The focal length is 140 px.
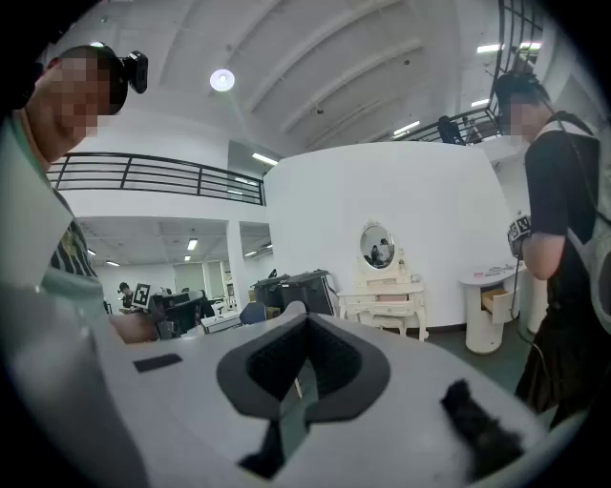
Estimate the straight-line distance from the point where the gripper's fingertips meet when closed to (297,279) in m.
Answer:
1.758

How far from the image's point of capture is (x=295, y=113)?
12.754 ft

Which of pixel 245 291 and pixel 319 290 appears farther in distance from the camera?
pixel 245 291

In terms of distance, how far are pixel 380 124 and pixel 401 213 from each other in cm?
518.2

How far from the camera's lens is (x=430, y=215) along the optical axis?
53.74 inches

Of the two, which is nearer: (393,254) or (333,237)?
(393,254)

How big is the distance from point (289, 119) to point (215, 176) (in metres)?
3.499

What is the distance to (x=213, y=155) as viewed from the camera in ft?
9.705

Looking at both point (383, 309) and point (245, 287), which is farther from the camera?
point (245, 287)

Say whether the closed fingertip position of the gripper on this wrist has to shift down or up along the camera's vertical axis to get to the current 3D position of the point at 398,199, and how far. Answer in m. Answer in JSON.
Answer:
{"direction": "up", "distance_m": 0.636}

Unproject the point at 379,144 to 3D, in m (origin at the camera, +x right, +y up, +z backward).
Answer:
(1.030, 1.466, -1.695)

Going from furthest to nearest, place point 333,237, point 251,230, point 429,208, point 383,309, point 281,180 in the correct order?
point 251,230, point 281,180, point 333,237, point 429,208, point 383,309

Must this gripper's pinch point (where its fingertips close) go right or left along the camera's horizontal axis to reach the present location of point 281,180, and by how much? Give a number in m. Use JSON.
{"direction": "left", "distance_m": 0.614}

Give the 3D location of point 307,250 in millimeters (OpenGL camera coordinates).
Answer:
(-2, -82, -2658)

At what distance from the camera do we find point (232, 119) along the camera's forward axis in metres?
3.264

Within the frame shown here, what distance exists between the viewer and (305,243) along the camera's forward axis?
105.55 inches

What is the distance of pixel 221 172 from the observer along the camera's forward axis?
2963 millimetres

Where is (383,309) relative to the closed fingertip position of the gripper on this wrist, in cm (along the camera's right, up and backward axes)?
(70.7, -53.9, -108.1)

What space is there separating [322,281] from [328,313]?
0.434 meters

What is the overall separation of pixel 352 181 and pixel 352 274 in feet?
4.608

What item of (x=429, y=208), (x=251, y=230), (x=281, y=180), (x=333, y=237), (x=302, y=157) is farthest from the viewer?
(x=251, y=230)

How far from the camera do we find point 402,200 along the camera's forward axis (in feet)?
5.140

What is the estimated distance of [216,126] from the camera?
299.4 cm

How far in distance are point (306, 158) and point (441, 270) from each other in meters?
2.856

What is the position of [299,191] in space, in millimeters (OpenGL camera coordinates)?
(-172, 1088, -2743)

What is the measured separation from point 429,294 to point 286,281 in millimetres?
1792

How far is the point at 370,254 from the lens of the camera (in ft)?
6.241
